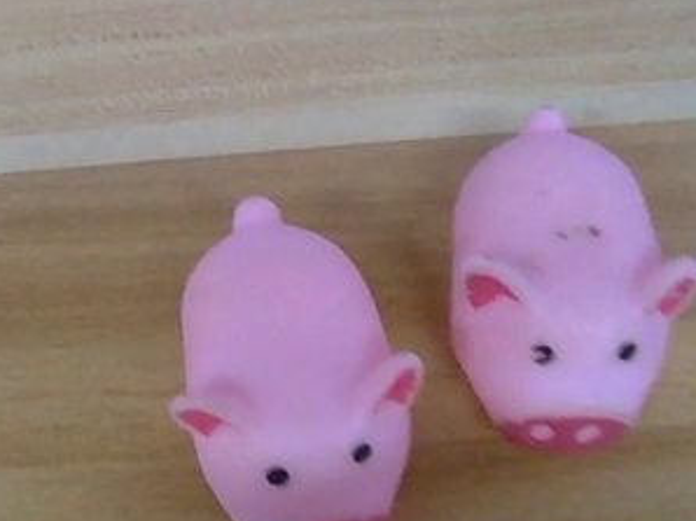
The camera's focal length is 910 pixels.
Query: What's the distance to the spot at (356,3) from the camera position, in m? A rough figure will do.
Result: 0.20
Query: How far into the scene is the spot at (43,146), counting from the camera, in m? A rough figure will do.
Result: 0.18
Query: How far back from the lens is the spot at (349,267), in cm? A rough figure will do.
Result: 13
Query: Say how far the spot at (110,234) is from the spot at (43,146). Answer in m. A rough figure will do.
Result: 0.03
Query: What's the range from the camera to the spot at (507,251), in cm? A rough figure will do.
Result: 13
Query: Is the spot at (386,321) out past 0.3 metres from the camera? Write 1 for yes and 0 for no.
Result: 0
